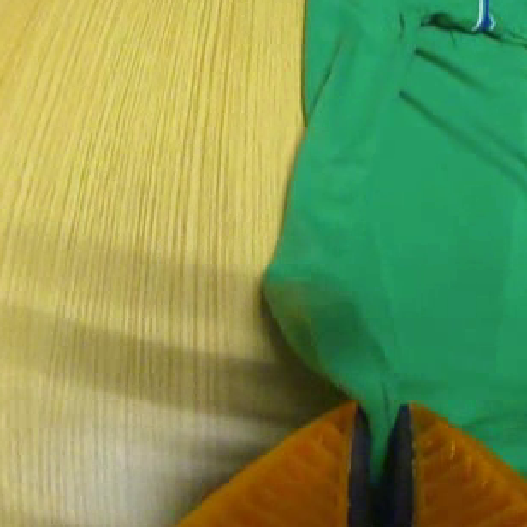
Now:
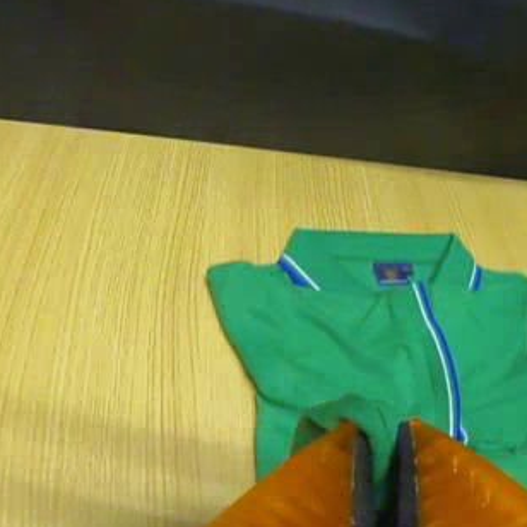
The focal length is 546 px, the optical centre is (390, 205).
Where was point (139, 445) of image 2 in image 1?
out of view
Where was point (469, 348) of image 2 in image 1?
out of view
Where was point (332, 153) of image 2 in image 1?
out of view
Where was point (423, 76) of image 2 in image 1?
out of view
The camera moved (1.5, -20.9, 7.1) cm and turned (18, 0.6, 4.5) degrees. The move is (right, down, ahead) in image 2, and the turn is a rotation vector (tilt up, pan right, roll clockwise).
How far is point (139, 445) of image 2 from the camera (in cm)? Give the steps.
Match in image 1: out of view, so can't triangulate
Depth ≈ 27.1 cm
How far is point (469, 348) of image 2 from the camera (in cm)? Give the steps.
Match in image 1: out of view, so can't triangulate
Depth ≈ 39.0 cm
